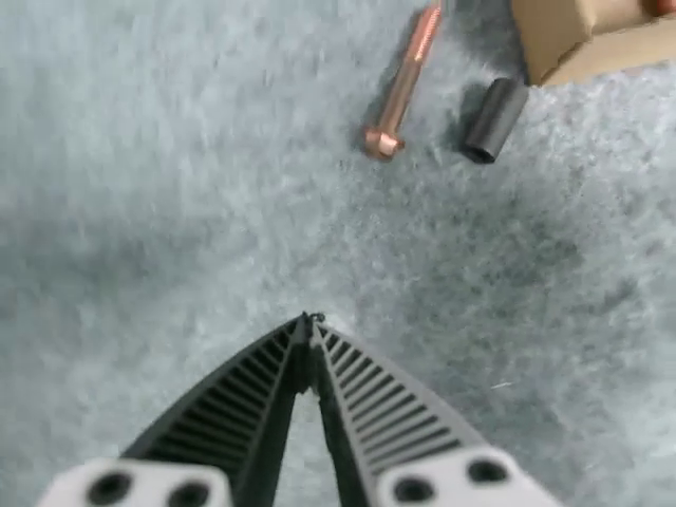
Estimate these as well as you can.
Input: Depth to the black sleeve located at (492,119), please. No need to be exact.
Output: 21 centimetres
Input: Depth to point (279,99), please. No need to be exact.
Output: 22 centimetres
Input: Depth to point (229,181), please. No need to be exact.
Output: 22 centimetres
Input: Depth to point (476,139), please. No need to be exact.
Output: 21 centimetres
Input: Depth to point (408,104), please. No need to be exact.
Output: 22 centimetres
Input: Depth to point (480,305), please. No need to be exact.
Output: 21 centimetres
